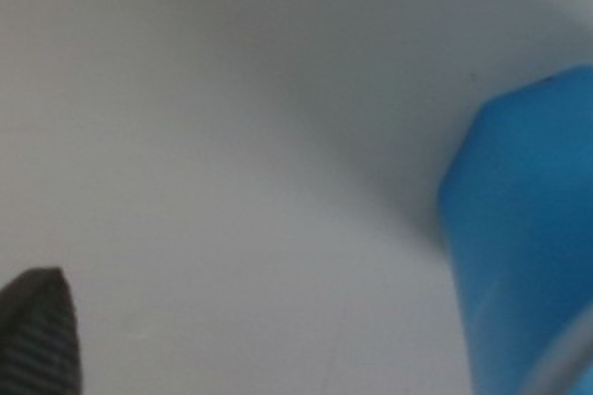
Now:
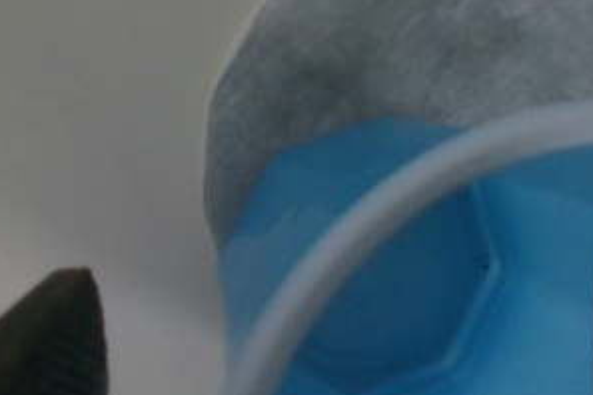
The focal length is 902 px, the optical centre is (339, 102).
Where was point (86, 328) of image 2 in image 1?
on the gripper
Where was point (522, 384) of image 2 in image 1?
out of view
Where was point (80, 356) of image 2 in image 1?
on the gripper
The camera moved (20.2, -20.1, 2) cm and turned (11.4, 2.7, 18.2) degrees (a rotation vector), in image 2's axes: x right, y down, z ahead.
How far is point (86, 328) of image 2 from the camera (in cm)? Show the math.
Match in image 1: it moves with the camera, so can't triangulate
Estimated depth ≈ 11.1 cm
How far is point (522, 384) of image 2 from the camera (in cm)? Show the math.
Match in image 1: out of view, so can't triangulate
Estimated depth ≈ 16.0 cm
